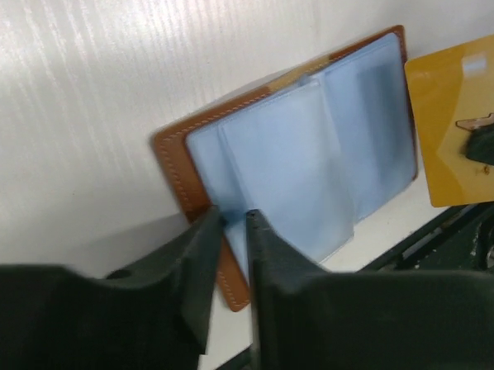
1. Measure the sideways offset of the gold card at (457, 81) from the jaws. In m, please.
About 0.107 meters to the right, I think.
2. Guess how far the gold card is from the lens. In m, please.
Somewhere near 0.150 meters.
